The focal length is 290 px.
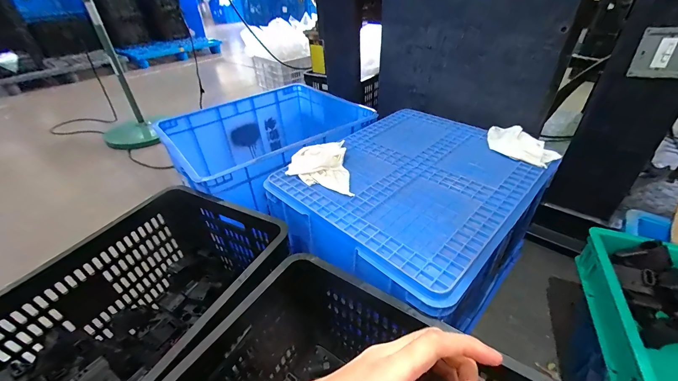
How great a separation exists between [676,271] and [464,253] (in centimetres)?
37.0

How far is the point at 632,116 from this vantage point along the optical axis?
0.588 meters

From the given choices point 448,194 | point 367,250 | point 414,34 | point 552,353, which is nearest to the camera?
point 367,250

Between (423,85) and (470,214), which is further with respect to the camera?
(423,85)

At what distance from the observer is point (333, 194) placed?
59.6cm

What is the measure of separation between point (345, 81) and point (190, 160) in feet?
2.032

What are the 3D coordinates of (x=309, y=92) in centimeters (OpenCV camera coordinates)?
(-11.9, -39.5, 116.8)

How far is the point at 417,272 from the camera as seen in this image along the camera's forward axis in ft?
1.436

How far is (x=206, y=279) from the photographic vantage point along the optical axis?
757 mm

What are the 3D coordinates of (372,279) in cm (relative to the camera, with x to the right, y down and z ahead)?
(5.8, 15.8, 51.5)

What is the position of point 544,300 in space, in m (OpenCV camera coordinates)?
(0.530, 0.283, 0.751)

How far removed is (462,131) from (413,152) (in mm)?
175

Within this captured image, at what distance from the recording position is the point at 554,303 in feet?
2.434

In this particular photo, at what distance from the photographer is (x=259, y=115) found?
1095mm

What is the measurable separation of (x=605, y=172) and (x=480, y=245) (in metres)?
0.421

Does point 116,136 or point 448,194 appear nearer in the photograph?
point 448,194

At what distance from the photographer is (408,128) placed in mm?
805

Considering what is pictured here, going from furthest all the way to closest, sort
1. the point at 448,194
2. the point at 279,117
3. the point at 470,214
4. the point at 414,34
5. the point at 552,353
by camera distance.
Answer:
the point at 279,117 → the point at 414,34 → the point at 552,353 → the point at 448,194 → the point at 470,214

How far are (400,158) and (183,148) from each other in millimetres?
735

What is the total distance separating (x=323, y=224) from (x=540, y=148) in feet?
1.685

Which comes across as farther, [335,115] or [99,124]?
[99,124]

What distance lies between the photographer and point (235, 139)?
42.91 inches

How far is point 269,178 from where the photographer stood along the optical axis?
2.109 ft
